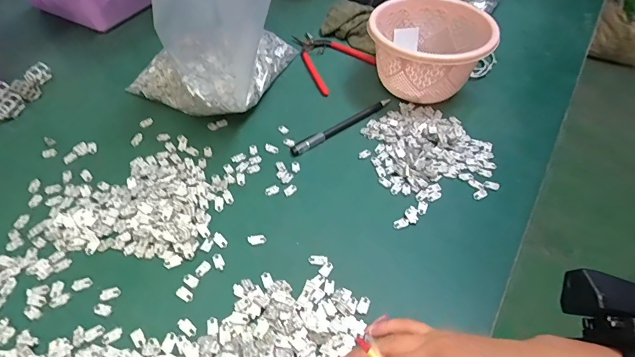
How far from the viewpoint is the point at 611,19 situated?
6.031 ft

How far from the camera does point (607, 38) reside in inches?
75.78

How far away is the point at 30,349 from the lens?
290mm

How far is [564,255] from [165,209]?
4.118 feet

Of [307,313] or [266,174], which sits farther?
[266,174]

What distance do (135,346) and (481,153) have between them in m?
0.395

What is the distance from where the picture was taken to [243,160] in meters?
0.427

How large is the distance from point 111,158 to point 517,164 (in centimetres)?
45.9

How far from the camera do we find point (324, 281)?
33.4 cm

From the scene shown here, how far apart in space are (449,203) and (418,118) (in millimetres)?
127

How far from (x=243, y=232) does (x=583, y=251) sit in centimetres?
125.6

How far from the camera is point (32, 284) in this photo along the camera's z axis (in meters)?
0.327

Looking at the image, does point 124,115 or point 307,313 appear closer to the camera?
point 307,313

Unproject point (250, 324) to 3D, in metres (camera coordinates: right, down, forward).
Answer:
(-0.054, 0.118, 0.306)

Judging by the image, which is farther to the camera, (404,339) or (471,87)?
(471,87)

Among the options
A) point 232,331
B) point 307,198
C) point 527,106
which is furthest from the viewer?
point 527,106

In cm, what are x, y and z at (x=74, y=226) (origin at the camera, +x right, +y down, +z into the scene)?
(-23.7, 4.7, 36.2)

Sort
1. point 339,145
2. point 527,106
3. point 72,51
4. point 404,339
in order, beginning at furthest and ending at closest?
point 72,51
point 527,106
point 339,145
point 404,339

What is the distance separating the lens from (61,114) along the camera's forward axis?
1.560 feet

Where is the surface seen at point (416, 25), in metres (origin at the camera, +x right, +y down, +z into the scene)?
(0.138, -0.213, 0.531)

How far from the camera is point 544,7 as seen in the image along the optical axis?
620mm

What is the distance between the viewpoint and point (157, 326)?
0.308m

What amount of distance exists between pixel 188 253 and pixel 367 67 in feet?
1.198
